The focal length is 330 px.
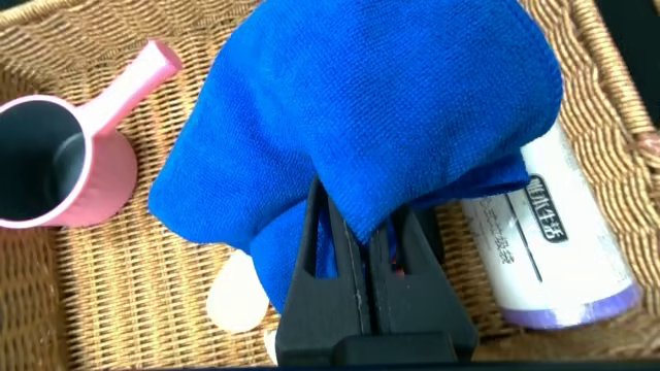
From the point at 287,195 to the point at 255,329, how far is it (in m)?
0.155

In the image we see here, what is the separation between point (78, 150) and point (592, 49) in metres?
0.356

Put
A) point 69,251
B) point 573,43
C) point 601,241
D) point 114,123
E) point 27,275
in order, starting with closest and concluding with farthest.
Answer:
point 601,241, point 573,43, point 114,123, point 27,275, point 69,251

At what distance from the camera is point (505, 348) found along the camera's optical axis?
19.3cm

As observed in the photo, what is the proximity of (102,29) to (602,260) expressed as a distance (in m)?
0.357

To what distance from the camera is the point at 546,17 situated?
7.55 inches

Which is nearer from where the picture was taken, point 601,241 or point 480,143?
point 480,143

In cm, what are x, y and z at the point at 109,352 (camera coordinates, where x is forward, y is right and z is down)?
(24.7, -16.0, 12.6)

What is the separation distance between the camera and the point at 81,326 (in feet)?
0.831

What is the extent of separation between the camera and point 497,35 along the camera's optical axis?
0.089 m

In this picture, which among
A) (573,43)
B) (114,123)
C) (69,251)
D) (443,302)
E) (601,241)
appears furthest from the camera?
(69,251)

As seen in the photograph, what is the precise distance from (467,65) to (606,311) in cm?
14.9

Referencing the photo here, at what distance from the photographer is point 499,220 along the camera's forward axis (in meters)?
0.174

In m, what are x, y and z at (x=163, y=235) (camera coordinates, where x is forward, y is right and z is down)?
(0.254, -0.122, 0.039)

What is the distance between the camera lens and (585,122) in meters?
0.180

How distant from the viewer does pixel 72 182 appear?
265mm

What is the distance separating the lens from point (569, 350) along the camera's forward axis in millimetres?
172

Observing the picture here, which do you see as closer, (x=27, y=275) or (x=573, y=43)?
(x=573, y=43)

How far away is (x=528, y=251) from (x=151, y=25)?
303 millimetres

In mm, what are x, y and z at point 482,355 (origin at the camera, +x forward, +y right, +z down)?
(195, 94, 101)

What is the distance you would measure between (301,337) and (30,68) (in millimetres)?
337

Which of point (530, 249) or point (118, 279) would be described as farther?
point (118, 279)

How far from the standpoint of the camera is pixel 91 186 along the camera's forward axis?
0.214m
